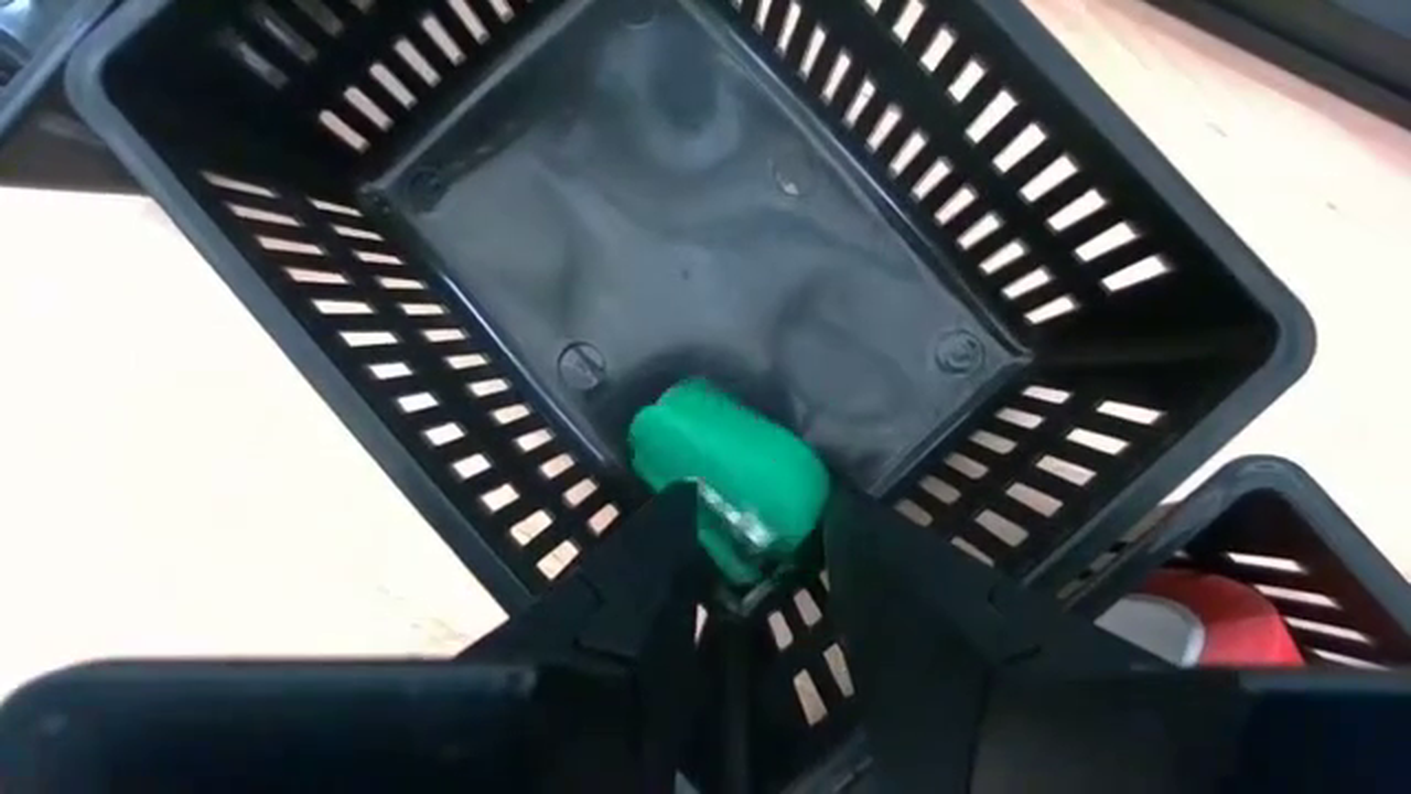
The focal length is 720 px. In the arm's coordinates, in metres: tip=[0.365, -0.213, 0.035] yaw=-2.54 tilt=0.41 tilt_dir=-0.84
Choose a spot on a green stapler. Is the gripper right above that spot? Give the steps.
Green stapler: at (728, 462)
Going straight down, the gripper lands at: (768, 509)
Error right in the picture ≈ -0.007 m
Error up in the picture ≈ 0.007 m
Picture right, in the arm's axes = (cos(yaw), sin(yaw)) = (cos(-2.54), sin(-2.54)) = (-0.824, -0.566)
Picture up, in the arm's axes = (-sin(yaw), cos(yaw)) = (0.566, -0.824)
Move = error right × picture right + error up × picture up = -0.007 × (-0.824, -0.566) + 0.007 × (0.566, -0.824) = (0.010, -0.002) m
Goal = tip + move = (0.365, -0.213) + (0.010, -0.002) = (0.375, -0.215) m
Distance to move = √(0.010² + (-0.002)²) = 0.010 m
Lined up (within 0.02 m)? 0.010 < 0.02, so yes
